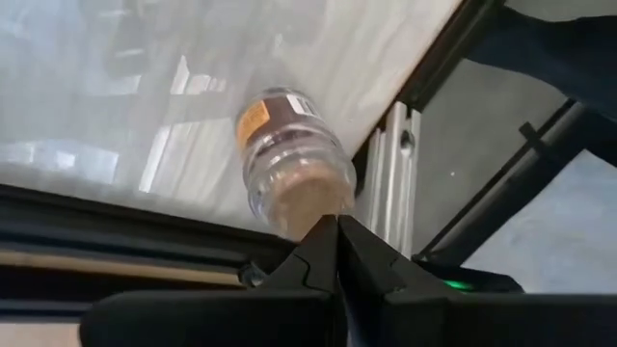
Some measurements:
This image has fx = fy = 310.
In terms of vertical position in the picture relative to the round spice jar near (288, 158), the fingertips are further down.
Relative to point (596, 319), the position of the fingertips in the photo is higher.
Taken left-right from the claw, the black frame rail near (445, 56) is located 58 mm to the right.
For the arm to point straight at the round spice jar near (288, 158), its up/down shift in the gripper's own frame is 24 mm up.
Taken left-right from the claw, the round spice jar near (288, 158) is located 18 mm to the left.
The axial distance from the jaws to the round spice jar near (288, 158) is 7 mm.
